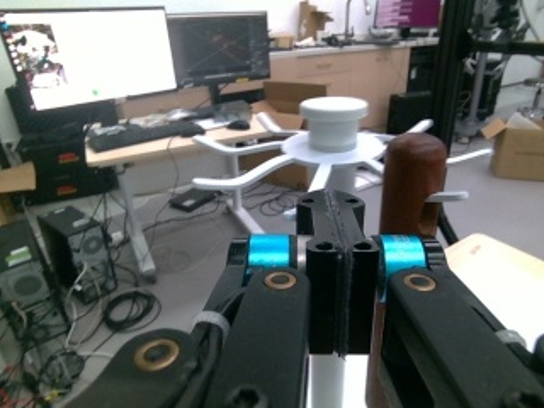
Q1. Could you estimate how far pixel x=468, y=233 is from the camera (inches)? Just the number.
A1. 77.5

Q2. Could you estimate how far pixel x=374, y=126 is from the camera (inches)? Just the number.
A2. 136.7

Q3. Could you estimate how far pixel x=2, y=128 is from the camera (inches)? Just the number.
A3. 98.0

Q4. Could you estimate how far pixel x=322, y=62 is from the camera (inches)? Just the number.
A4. 116.2

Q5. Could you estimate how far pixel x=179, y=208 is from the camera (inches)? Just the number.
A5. 93.4

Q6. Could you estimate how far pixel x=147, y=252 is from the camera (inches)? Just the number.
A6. 72.3

